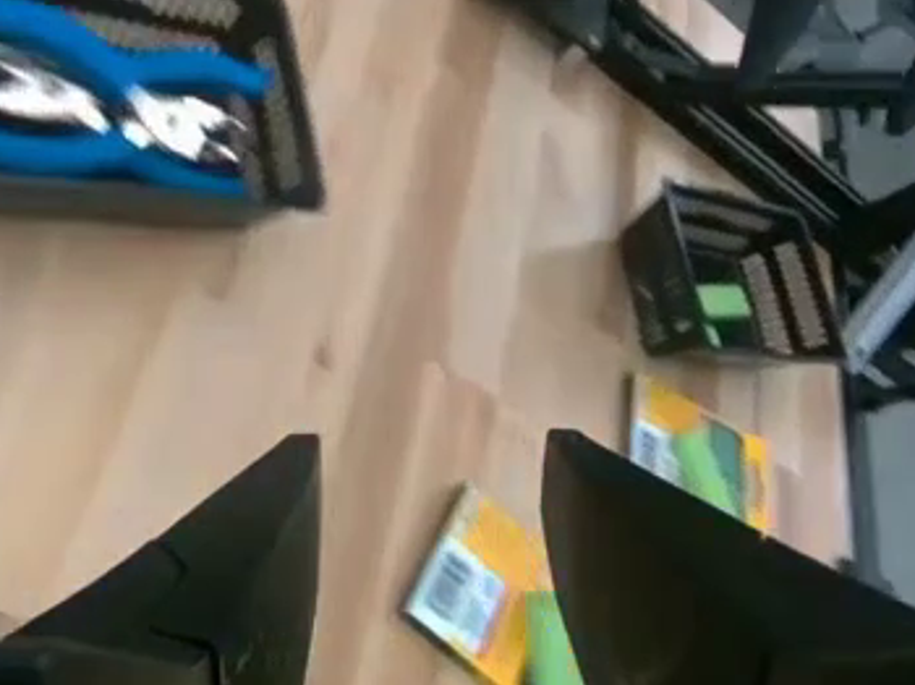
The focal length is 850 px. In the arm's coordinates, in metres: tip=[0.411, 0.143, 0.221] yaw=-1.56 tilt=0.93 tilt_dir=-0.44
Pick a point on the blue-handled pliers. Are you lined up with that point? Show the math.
Blue-handled pliers: pixel (103, 95)
Spot straight below the gripper: (52, 631)
Gap right in the picture ≈ -0.020 m (measured parallel to the ground, though from here the point appears right of the landing spot)
Gap up in the picture ≈ 0.197 m
Picture right, in the arm's axes = (cos(yaw), sin(yaw)) = (cos(-1.56), sin(-1.56)) = (0.011, -1.000)
Picture up, in the arm's axes = (-sin(yaw), cos(yaw)) = (1.000, 0.011)
Move = gap right × picture right + gap up × picture up = -0.020 × (0.011, -1.000) + 0.197 × (1.000, 0.011) = (0.197, 0.022) m
New position = tip + move = (0.411, 0.143) + (0.197, 0.022) = (0.608, 0.165) m
Length of the move = √(0.197² + 0.022²) = 0.198 m
Lined up (within 0.02 m)? 0.198 ≥ 0.02, so no
